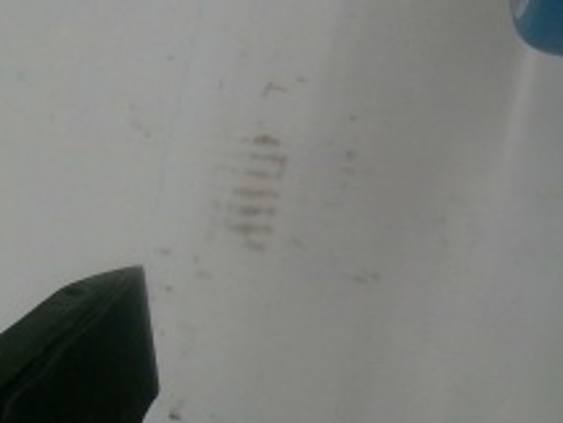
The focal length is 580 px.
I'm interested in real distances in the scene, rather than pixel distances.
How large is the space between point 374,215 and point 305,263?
5.2 cm

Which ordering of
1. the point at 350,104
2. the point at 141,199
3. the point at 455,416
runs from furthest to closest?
1. the point at 141,199
2. the point at 350,104
3. the point at 455,416

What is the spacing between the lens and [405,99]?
1.160 feet

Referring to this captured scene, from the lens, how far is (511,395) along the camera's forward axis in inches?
12.48

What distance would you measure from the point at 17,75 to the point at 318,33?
0.680 ft

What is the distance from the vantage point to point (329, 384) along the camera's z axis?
0.34 meters

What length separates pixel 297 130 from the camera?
36.8 cm

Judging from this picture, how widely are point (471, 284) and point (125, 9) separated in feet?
0.95

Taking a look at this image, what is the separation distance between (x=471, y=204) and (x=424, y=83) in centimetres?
8.1

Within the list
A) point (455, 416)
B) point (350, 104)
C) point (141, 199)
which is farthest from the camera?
point (141, 199)

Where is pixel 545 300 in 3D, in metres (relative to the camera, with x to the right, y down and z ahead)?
(0.156, 0.052, 0.319)

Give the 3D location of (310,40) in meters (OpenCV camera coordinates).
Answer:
(0.020, -0.108, 0.373)

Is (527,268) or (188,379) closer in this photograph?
(527,268)

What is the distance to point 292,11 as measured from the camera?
37.8 centimetres

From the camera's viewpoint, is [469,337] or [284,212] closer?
[469,337]

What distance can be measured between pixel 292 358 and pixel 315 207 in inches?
3.71

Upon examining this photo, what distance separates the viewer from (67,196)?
0.40 m

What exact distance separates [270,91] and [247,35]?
40mm

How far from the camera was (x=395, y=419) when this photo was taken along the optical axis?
0.33m

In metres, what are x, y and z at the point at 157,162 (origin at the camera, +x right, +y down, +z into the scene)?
(-0.078, -0.031, 0.388)

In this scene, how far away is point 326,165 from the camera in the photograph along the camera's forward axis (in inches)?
14.19

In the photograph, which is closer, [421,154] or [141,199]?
[421,154]

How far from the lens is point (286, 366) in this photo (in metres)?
0.35
